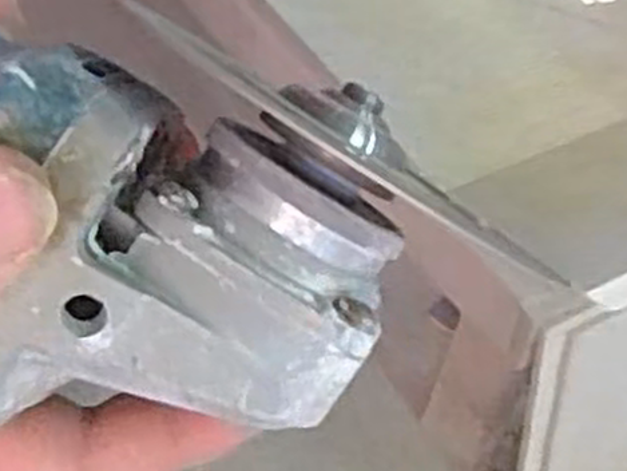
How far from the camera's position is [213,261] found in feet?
0.57

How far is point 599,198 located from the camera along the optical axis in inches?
8.44

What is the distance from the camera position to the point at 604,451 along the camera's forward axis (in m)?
1.11

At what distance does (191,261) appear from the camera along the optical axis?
174 millimetres

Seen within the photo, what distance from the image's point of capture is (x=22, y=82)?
165 mm

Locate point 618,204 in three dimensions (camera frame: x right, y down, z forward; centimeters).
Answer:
(6.1, -0.7, 21.3)

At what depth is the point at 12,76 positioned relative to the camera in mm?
165

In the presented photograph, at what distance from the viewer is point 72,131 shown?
165mm

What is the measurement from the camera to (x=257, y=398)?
0.581 ft

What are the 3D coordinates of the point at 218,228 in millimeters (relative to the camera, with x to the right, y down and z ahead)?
(-16, -1, 178)

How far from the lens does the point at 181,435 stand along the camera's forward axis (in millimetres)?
210
